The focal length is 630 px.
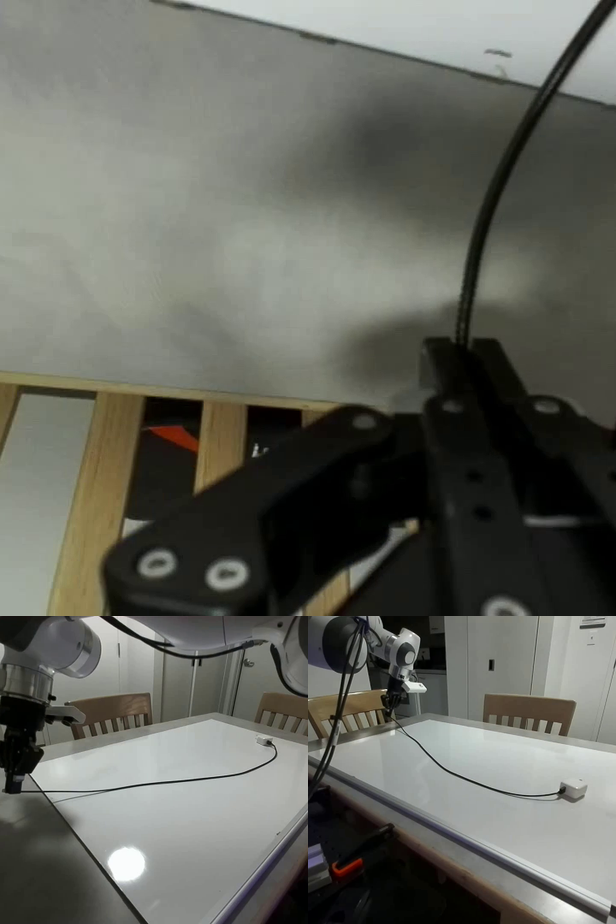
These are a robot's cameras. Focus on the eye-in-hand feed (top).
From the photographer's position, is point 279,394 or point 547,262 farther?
point 279,394

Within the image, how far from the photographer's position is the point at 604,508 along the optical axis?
0.09 metres

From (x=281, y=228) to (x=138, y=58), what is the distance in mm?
64

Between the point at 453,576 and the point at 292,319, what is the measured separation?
161 mm

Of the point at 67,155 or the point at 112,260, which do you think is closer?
the point at 67,155

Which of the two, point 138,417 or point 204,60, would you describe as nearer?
point 204,60

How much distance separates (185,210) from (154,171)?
15 millimetres

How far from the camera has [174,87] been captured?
0.17 m

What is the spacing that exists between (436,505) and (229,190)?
0.12 meters

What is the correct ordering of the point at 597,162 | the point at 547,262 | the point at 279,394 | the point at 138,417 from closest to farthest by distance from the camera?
the point at 597,162 < the point at 547,262 < the point at 279,394 < the point at 138,417

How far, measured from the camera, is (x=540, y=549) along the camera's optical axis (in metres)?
0.09

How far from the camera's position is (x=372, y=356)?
0.25 meters

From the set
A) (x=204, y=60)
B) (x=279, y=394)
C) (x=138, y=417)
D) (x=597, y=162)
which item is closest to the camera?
(x=204, y=60)

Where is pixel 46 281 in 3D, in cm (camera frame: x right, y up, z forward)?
(-8.4, 0.8, 21.1)

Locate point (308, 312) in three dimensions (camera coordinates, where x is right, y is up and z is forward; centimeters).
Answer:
(0.0, -0.2, 22.7)

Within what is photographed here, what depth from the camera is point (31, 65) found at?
0.16m

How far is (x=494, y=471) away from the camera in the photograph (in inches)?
3.80

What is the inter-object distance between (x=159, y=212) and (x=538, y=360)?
0.527ft

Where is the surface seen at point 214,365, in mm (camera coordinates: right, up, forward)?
(-36, -22, 245)

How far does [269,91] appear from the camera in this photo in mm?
168

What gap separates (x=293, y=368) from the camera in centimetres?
25.0

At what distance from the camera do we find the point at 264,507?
0.10 meters

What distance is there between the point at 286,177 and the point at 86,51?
0.06 m
